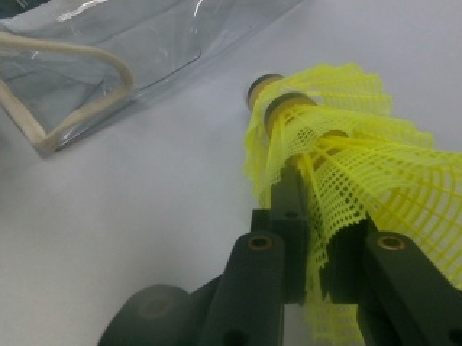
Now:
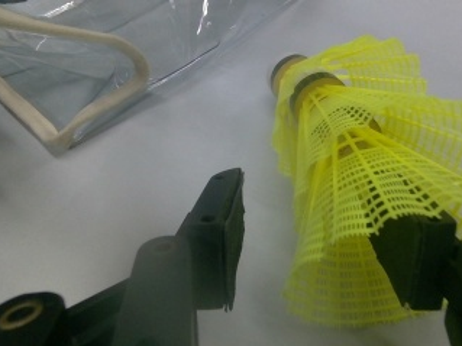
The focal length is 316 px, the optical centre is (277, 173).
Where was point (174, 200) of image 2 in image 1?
[143, 205]
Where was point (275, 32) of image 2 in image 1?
[260, 44]
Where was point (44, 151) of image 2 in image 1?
[33, 152]
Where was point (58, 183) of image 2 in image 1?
[43, 183]
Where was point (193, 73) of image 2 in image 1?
[178, 82]
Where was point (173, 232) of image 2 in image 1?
[138, 235]
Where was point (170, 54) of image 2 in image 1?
[159, 62]
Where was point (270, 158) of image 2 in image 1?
[236, 168]
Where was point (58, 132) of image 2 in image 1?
[46, 135]
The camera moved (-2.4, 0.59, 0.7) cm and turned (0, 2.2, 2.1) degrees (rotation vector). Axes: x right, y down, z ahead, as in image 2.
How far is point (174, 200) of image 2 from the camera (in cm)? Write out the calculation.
Match in image 1: (143, 205)
Lens distortion: small
With the camera's turn undone = (143, 205) rotated by (0, -2.2, -2.1) degrees = (130, 211)
Parallax in x = 130 - 174 = -44 px
Pixels from centre = 130 - 277 = -147 px
Depth = (focal length × move right - pixels from centre × move ahead) / parallax = (316 × (-2.4) - (-147) × 0.7) / (-44) = (-758.4 - (-102.9)) / (-44) = -655.5 / (-44) = 14.9 cm
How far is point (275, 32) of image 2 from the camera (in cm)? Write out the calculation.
Match in image 1: (260, 44)
Lens distortion: small
With the camera's turn undone = (260, 44) rotated by (0, -2.2, -2.1) degrees = (243, 45)
Parallax in x = 243 - 275 = -32 px
Pixels from centre = 243 - 277 = -34 px
Depth = (focal length × move right - pixels from centre × move ahead) / parallax = (316 × (-2.4) - (-34) × 0.7) / (-32) = (-758.4 - (-23.8)) / (-32) = -734.6 / (-32) = 23.0 cm
